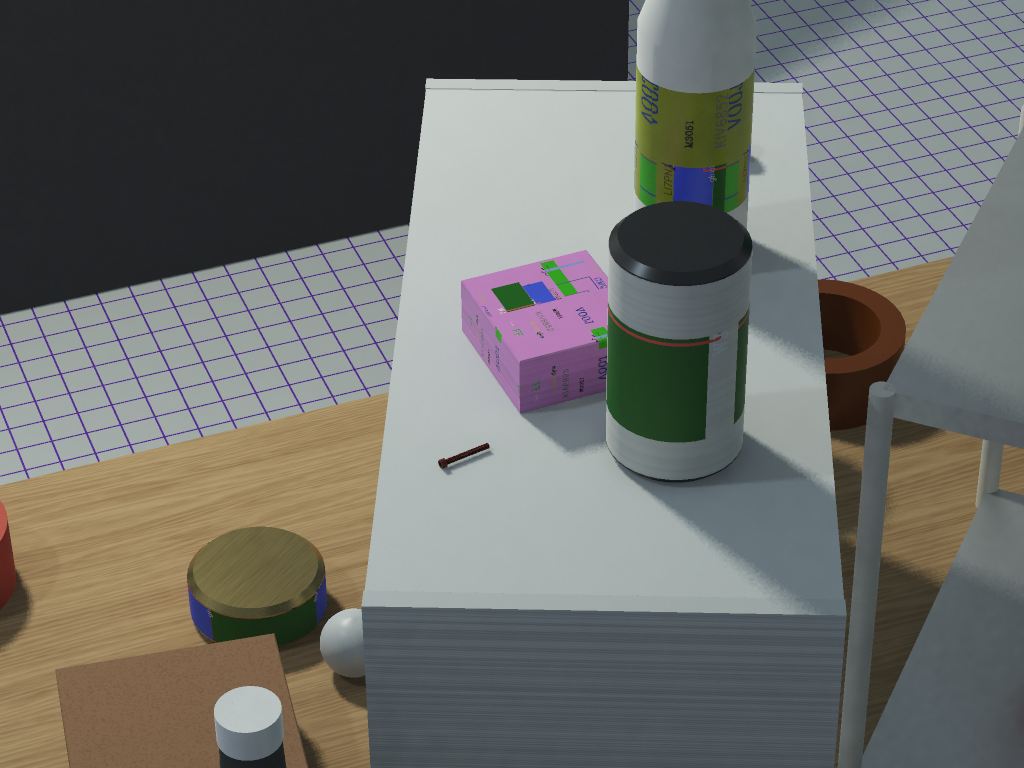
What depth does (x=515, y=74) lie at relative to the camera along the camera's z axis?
10.429 ft

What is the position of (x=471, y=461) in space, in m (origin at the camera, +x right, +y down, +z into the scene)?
(-0.019, 0.037, 1.354)

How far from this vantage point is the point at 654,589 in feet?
4.193

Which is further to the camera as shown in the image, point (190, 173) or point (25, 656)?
point (190, 173)

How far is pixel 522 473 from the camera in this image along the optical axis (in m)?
1.346

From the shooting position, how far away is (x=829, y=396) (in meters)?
1.875

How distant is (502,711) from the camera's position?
1306mm

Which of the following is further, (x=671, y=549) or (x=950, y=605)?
(x=950, y=605)

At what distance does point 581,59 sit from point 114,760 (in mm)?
1760

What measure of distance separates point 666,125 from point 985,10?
2300 millimetres

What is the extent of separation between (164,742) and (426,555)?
0.341 m

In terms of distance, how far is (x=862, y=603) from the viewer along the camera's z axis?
1511 millimetres

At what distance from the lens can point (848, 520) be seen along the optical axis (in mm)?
1818

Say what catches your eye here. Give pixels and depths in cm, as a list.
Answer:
- box [541,328]: 138.5 cm
- can [677,340]: 128.4 cm

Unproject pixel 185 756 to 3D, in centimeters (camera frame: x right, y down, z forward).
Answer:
(-18.2, 20.8, 156.8)

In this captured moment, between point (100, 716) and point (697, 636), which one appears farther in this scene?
point (100, 716)

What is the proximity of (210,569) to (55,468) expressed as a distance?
1.195 metres

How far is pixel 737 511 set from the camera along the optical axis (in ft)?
4.337
